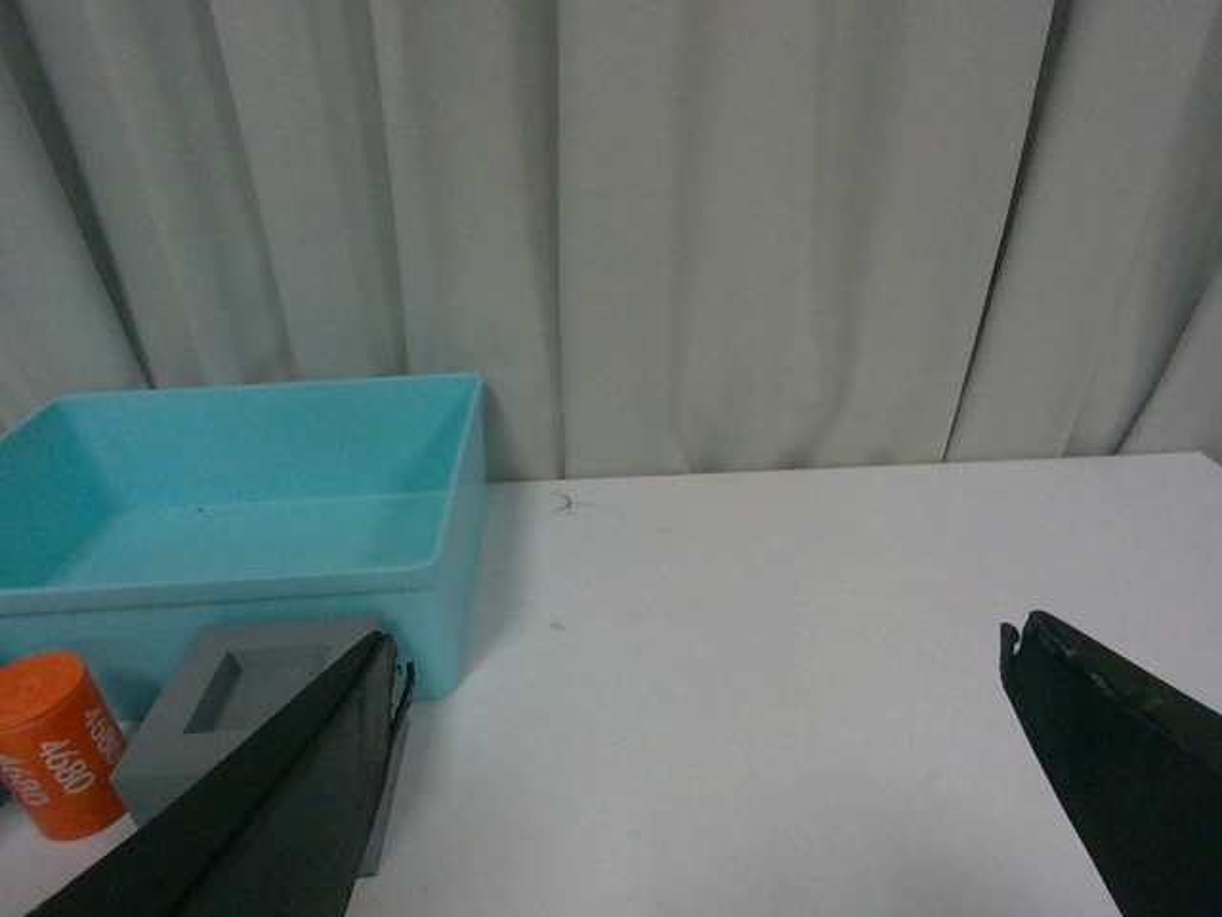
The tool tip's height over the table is 11 inches.
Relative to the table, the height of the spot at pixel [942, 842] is 0 inches.
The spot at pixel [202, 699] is 3 inches above the table.
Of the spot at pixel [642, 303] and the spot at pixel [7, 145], the spot at pixel [7, 145] is higher.
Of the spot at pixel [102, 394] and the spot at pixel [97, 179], the spot at pixel [102, 394] is lower.
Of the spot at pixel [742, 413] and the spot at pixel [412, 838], the spot at pixel [412, 838] is lower.
